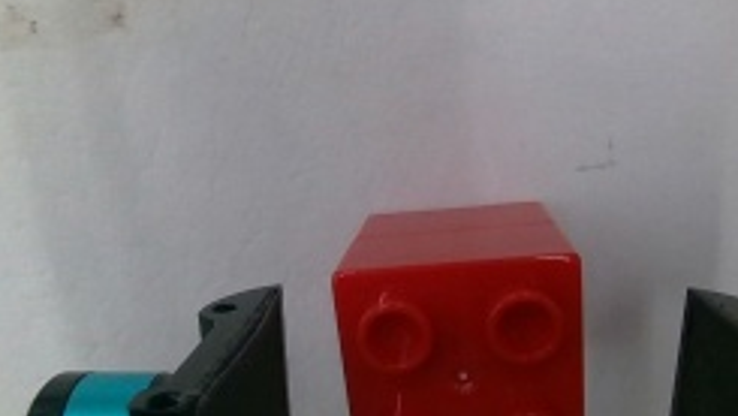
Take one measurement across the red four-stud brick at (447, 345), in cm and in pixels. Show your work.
Physical span ≈ 3.1 cm
Endpoints: (340, 354), (583, 334)
Span in the image = √((583 − 340)² + (354 − 334)²) = 244 px
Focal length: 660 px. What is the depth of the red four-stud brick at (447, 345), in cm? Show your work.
Depth = focal length × physical span ÷ span in the image = 660 × 3.1 ÷ 244 = 8.4 cm
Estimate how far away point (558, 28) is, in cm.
11.2
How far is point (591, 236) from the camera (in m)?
0.122
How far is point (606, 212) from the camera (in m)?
0.121
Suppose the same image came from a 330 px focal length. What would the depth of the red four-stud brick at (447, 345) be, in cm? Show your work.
Depth = focal length × physical span ÷ span in the image = 330 × 3.1 ÷ 244 = 4.2 cm
